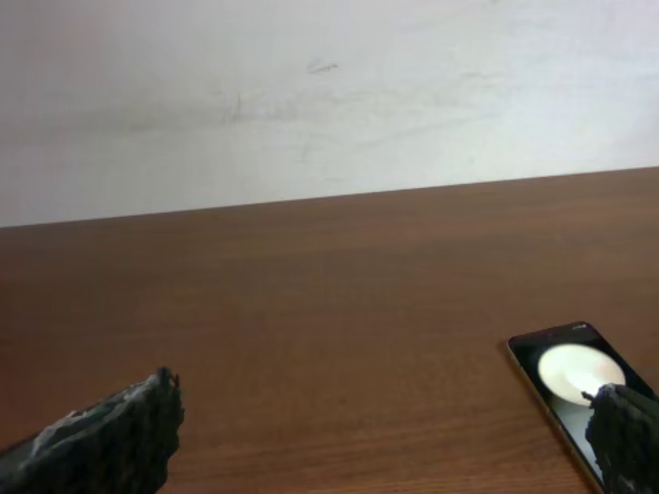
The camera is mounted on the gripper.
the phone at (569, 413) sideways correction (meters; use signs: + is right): +0.113
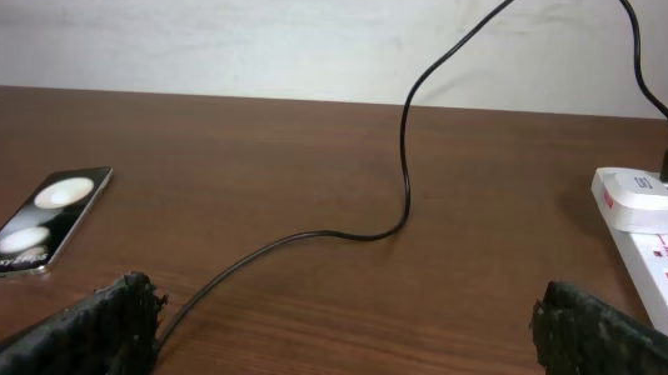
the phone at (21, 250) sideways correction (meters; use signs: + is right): -0.298
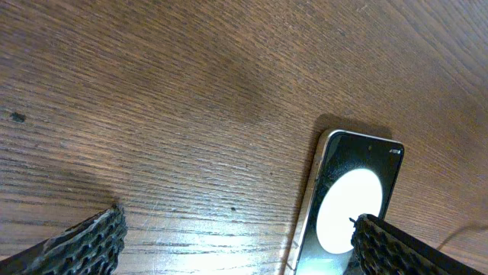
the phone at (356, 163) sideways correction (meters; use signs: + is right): +0.067
